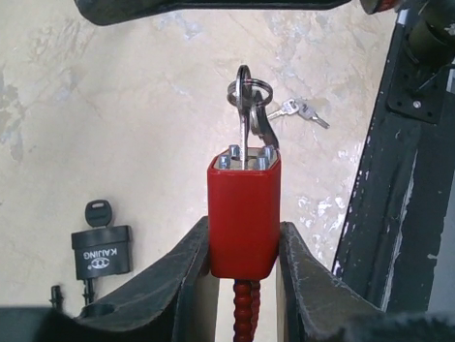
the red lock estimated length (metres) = 0.029
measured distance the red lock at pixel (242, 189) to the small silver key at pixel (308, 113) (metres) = 0.409
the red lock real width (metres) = 0.019
